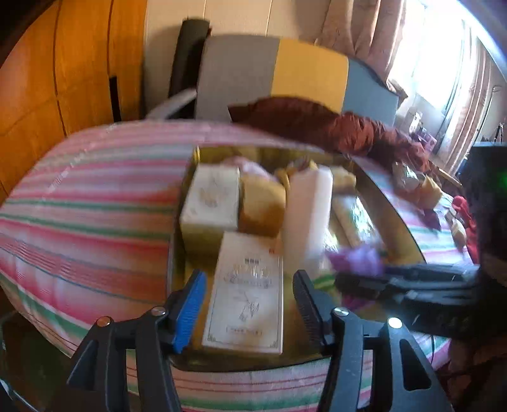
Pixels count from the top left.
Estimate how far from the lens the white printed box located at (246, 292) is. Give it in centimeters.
Somewhere near 13.1 cm.
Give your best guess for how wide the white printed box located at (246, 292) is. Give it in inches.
Roughly 2.0 in.
